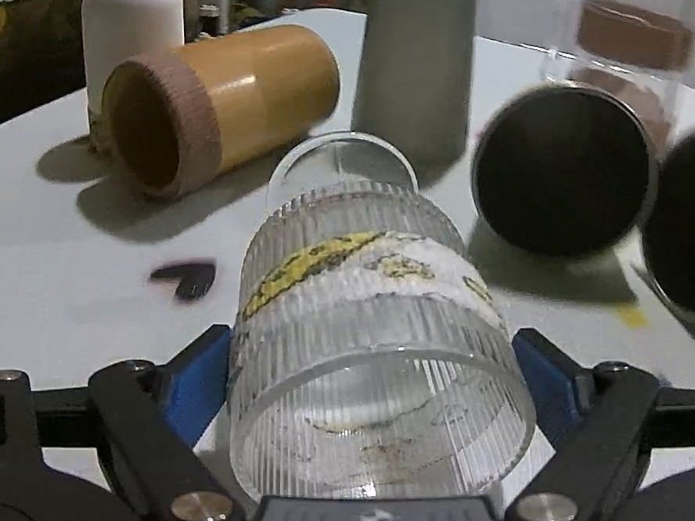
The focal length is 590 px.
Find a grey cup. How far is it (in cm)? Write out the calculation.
Pixel: (412, 98)
Edge pixels: (361, 56), (471, 69)
Apparent size = √((471 - 361)² + (69 - 56)²) = 111 px
Physical size ≈ 6.4 cm
Distance from the camera = focal length × physical size / apparent size = 590 × 6.4 / 111 = 34.0 cm
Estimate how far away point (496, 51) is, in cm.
59.4
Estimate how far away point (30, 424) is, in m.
0.072
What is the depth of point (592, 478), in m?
0.066
